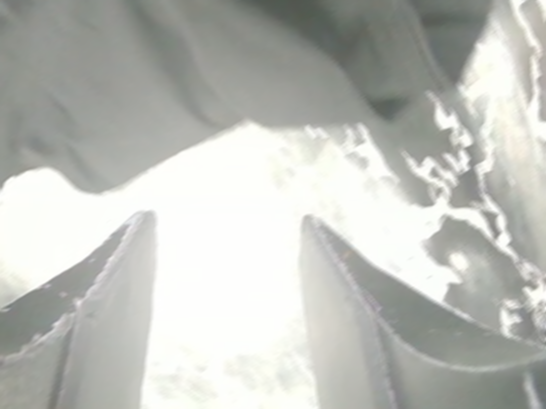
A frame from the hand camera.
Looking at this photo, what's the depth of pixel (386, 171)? around 29.1 cm
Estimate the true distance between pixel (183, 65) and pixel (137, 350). around 18.9 cm
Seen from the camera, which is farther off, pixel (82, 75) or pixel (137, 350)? pixel (82, 75)
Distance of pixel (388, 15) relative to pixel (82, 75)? around 15.4 cm
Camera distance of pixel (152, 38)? around 28.3 cm
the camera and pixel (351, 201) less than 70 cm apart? yes
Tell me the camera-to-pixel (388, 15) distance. around 26.4 cm
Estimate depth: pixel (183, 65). around 28.6 cm
